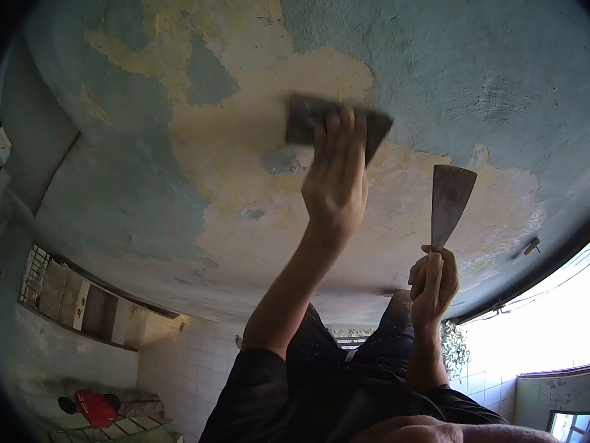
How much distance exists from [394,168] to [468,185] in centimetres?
10.8

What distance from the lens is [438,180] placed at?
9.09 inches

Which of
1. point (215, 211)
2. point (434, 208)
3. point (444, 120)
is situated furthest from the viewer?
point (215, 211)

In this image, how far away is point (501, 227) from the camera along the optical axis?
36.5 cm

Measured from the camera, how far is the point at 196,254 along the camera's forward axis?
2.055 ft

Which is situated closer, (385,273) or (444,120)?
(444,120)

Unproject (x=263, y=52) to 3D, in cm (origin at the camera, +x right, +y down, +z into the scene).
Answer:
(-3.3, -16.2, 17.3)

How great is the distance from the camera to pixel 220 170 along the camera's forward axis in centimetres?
32.2

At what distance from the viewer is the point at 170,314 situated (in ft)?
8.998

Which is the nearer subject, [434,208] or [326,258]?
[434,208]

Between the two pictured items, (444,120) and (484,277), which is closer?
(444,120)

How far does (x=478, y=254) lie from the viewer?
1.646 ft

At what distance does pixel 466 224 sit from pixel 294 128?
390mm

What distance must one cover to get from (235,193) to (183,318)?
3.047m

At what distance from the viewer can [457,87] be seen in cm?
16.3

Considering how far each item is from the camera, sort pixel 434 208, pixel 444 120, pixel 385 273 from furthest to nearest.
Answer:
pixel 385 273 > pixel 434 208 > pixel 444 120

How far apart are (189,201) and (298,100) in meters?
0.283

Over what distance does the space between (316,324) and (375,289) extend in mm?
274

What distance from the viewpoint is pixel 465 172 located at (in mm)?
222

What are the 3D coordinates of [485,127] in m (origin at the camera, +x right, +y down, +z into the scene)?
(0.238, -0.120, 0.191)

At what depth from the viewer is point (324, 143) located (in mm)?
248

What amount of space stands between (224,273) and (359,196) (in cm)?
63.9

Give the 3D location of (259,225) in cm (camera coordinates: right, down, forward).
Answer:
(-7.2, 0.9, 44.9)
